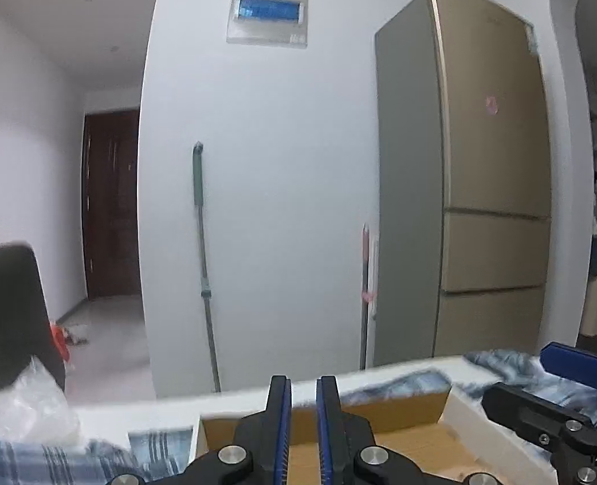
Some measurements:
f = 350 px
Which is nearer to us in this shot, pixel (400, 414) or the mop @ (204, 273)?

Going with pixel (400, 414).

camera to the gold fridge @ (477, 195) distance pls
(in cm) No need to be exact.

It's about 98 centimetres away.

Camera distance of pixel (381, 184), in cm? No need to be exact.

Close to 141 centimetres.

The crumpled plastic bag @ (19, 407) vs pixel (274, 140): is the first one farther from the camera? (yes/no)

no

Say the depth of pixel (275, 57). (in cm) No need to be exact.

Depth: 130 centimetres.

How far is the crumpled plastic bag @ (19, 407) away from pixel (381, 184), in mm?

Approximately 1387 millimetres.

